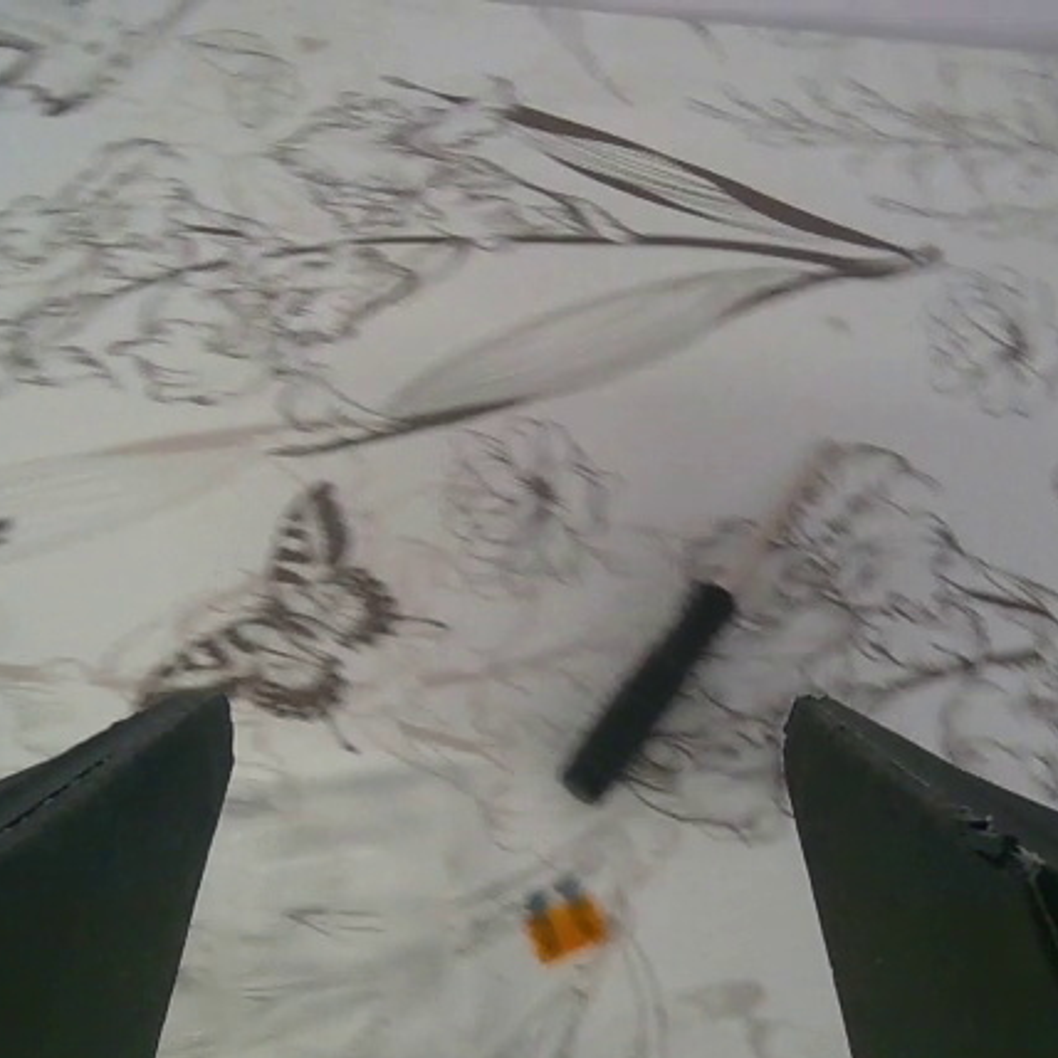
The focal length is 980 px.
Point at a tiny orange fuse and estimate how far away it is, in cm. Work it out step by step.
Pixel: (567, 925)
Endpoints: (530, 933), (597, 906)
Size in pixels = √((597 - 530)² + (933 - 906)²) = 72 px
Physical size ≈ 1.9 cm
Depth = focal length × physical size / size in pixels = 980 × 1.9 / 72 = 25.9 cm
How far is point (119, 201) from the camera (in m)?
0.36
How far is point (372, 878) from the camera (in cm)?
26.1
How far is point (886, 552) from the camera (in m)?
0.30
